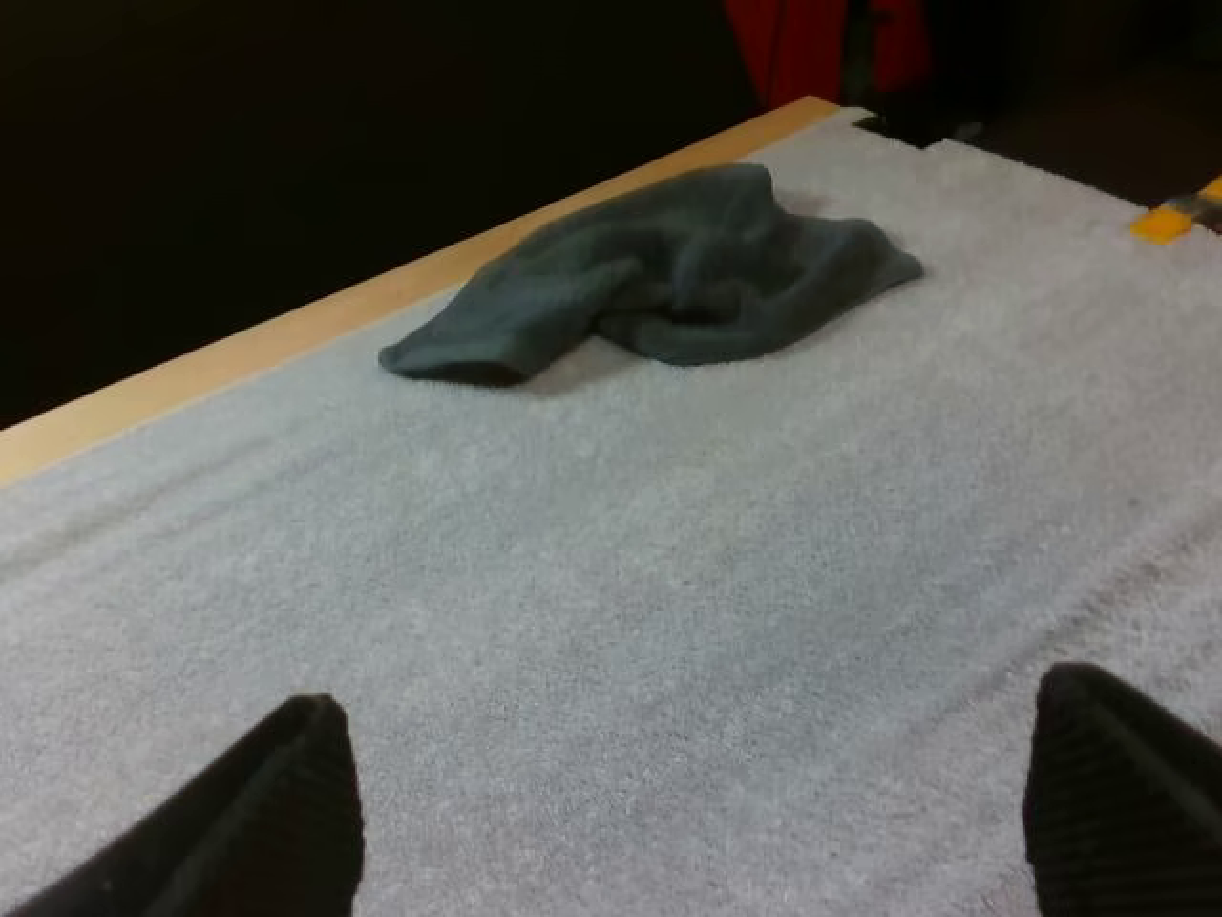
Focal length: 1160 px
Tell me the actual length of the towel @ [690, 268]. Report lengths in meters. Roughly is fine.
0.27 metres
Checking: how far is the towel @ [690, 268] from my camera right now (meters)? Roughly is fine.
0.68 metres
